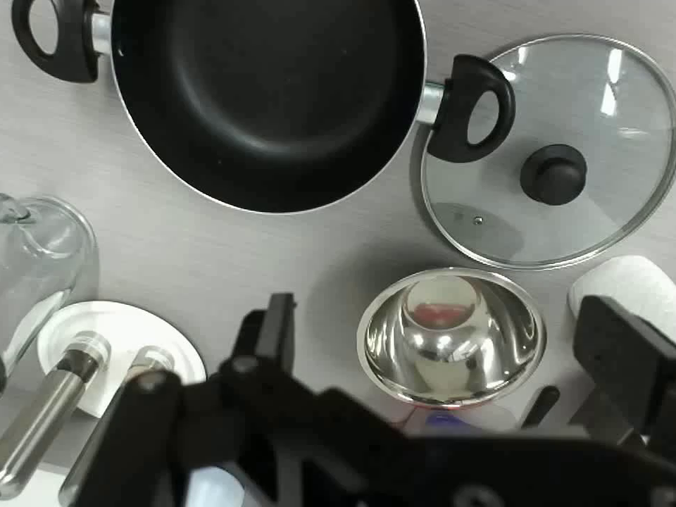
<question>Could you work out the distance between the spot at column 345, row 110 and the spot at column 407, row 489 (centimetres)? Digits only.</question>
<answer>46.4</answer>
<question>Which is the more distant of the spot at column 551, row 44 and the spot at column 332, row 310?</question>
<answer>spot at column 332, row 310</answer>
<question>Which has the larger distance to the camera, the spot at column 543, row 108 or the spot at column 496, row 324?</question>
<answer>spot at column 496, row 324</answer>
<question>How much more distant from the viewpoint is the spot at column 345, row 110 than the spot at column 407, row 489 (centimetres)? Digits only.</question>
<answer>43.0</answer>
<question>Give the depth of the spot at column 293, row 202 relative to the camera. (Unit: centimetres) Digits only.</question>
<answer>47.7</answer>
